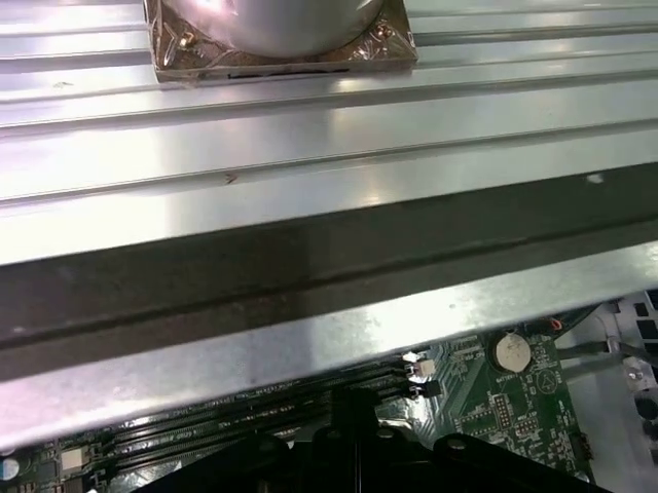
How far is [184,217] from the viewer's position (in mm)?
221

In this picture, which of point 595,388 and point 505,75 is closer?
point 595,388

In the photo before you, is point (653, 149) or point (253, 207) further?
point (653, 149)

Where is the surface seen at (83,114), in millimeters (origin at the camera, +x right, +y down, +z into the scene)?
(-132, -74, 220)

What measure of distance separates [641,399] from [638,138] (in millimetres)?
183

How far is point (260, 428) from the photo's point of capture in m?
0.182

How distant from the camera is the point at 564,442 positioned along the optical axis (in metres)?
0.210

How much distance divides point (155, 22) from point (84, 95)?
57 mm

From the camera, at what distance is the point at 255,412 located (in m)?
0.183

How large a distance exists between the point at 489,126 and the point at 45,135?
26.5 cm

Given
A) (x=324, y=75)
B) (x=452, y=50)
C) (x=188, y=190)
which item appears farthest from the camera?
(x=452, y=50)

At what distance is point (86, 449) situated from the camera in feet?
0.512

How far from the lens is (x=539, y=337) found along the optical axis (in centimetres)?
21.8

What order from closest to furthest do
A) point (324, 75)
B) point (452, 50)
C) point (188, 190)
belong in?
point (188, 190) < point (324, 75) < point (452, 50)

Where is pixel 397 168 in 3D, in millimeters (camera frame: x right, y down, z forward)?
(44, -51, 252)

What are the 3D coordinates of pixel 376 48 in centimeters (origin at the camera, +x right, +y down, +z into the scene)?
(3.1, -12.6, 25.3)

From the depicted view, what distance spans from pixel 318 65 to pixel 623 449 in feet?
0.935

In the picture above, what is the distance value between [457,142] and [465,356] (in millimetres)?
137

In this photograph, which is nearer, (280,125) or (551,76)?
(280,125)

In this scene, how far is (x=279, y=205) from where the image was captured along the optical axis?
233 millimetres

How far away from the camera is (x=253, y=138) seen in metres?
0.238

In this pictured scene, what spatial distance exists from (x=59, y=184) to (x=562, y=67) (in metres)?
0.338

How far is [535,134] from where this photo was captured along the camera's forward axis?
0.915 ft
